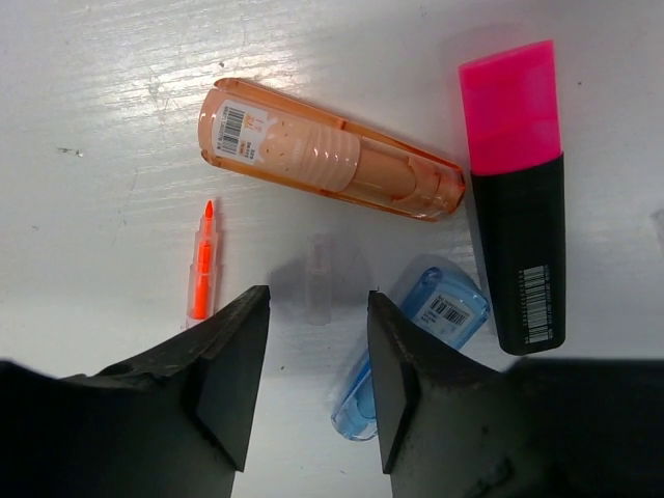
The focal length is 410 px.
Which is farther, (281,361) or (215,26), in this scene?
(281,361)

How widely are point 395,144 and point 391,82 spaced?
1.9 cm

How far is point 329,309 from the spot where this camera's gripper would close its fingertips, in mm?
12

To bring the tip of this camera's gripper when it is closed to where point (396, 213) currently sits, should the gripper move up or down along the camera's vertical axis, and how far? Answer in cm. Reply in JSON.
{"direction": "up", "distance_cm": 3.0}

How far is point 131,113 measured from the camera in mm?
132

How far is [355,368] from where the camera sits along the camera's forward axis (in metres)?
0.17

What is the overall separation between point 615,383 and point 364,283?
0.397ft

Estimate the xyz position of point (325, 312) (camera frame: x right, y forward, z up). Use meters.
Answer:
(-0.003, 0.159, -0.023)

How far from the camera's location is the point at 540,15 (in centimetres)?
11.8

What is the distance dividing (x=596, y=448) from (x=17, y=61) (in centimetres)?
17.1

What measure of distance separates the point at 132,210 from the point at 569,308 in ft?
0.55

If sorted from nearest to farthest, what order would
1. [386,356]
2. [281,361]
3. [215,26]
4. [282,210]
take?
[386,356], [215,26], [282,210], [281,361]

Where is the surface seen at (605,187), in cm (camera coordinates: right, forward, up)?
(9.2, 13.6, 2.2)

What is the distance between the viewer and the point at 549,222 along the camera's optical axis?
0.13 meters

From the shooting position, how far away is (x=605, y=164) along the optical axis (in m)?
0.13

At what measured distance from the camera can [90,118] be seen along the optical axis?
0.437 ft

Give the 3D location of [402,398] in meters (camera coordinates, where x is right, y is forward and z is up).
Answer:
(0.013, 0.073, -0.026)

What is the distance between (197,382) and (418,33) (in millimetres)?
112

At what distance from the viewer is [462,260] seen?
0.487 feet

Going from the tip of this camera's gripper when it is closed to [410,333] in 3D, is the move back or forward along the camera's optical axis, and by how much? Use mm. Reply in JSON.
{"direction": "back", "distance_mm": 50}

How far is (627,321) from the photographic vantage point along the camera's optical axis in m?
0.16

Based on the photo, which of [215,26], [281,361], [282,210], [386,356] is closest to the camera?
[386,356]

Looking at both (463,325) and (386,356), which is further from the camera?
(463,325)

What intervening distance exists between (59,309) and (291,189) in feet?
0.35

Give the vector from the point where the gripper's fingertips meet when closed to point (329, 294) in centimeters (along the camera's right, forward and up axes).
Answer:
(0.5, 0.6, 0.1)

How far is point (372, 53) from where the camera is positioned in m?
0.12

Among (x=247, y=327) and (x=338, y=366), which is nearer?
(x=247, y=327)
